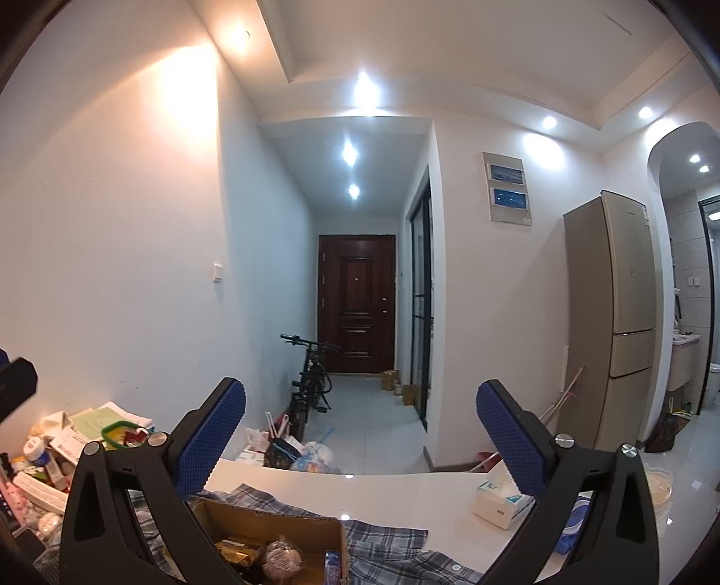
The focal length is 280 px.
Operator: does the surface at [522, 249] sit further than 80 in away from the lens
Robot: no
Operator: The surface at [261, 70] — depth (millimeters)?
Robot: approx. 1180 mm
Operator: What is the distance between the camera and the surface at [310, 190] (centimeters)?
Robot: approx. 316 cm
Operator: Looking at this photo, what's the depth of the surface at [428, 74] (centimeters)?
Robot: approx. 128 cm
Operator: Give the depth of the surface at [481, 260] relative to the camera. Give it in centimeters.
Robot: approx. 155 cm
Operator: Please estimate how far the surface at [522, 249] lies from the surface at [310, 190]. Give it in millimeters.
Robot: approx. 2491 mm
